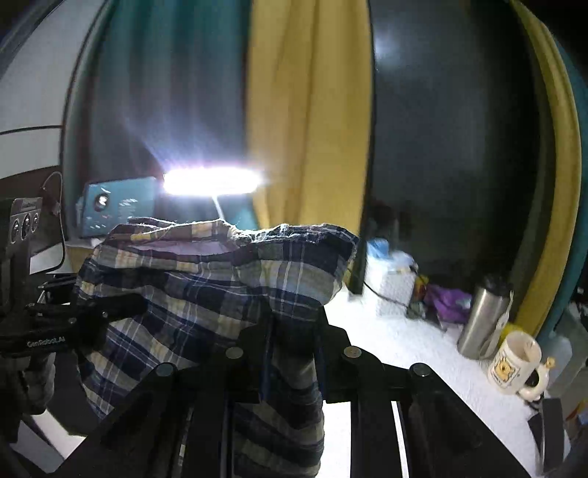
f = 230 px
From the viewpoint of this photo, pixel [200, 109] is 38 centimeters away.
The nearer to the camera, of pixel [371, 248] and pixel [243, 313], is pixel [243, 313].
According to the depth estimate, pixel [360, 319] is 48 centimeters from the camera.
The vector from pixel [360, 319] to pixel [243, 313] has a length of 42 centimeters.
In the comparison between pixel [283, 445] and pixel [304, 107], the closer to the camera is pixel [283, 445].
